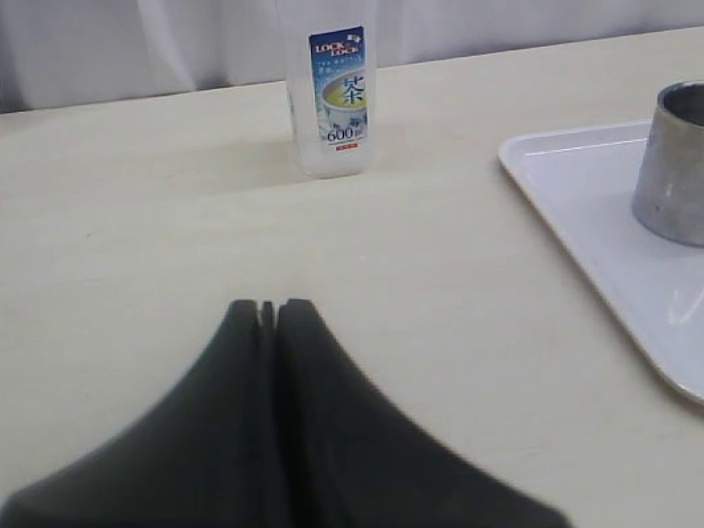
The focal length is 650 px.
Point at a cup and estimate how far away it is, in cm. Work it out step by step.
Location: (671, 196)
Opposite edges: (670, 87), (670, 238)
Size in the image = 238 − 87 = 151 px
True size ≈ 9.3 cm
Distance from the camera = focal length × true size ÷ size in the image = 650 × 9.3 ÷ 151 = 40.0 cm
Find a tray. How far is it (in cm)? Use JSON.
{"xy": [577, 173], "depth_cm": 48.0}
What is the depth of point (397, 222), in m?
0.452
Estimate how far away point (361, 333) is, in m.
0.369
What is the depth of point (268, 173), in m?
0.525
